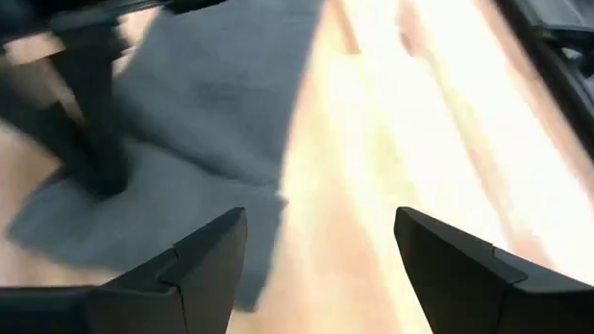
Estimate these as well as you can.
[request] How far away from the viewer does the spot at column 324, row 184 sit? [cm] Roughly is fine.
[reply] approximately 20 centimetres
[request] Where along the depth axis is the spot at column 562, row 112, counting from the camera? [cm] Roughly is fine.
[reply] approximately 29 centimetres
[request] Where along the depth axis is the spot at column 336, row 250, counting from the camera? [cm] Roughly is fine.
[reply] approximately 19 centimetres
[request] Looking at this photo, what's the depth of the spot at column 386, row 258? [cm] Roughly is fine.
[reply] approximately 19 centimetres
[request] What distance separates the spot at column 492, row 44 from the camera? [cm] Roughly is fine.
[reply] approximately 31 centimetres
